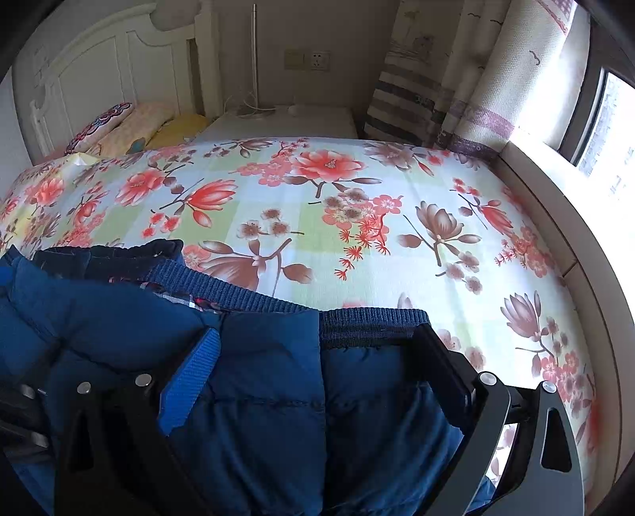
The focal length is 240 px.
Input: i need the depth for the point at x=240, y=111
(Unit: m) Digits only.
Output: 0.777
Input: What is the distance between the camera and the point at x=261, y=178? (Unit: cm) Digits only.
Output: 23.7
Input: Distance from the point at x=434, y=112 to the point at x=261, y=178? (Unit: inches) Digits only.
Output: 17.5
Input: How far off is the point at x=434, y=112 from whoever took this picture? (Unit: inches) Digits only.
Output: 16.8
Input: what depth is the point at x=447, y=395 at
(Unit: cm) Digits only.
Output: 7.3
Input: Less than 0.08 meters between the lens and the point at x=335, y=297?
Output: no
